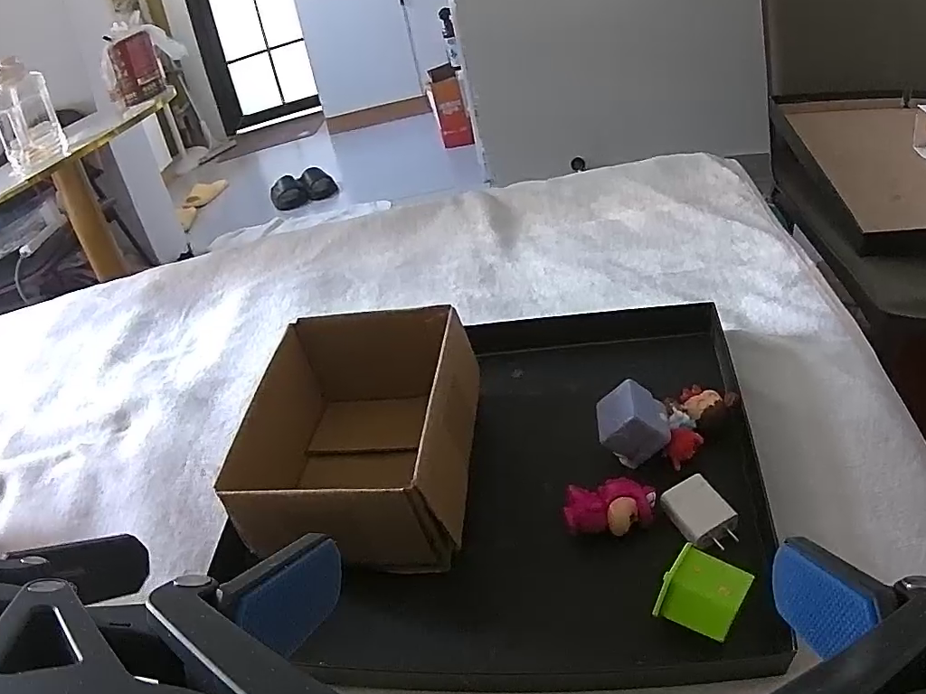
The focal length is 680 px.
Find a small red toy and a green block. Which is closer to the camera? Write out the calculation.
Small red toy: at (624, 501), depth ~ 45.6 cm
Green block: at (699, 595), depth ~ 37.9 cm
Depths: 37.9 < 45.6
Closer: green block
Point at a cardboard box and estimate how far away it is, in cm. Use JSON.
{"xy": [353, 440], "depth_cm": 56.3}
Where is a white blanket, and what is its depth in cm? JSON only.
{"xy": [96, 404], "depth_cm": 70.6}
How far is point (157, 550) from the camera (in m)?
0.501
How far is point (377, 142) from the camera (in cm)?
267.1
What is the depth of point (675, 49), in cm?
169.3
